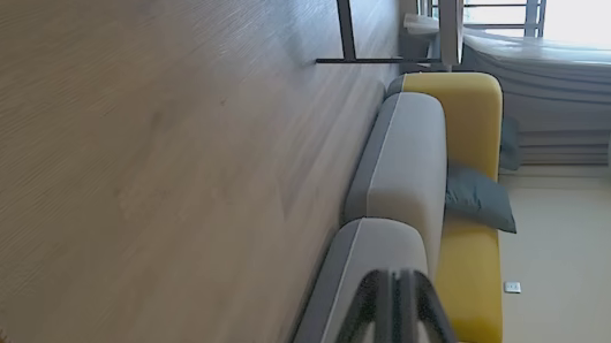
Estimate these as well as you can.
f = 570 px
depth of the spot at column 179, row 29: 104.7 cm.
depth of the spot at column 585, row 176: 369.3 cm.
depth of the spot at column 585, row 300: 268.1 cm.
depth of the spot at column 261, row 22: 140.2 cm.
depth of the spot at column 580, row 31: 357.6 cm.
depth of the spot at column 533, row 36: 365.0 cm.
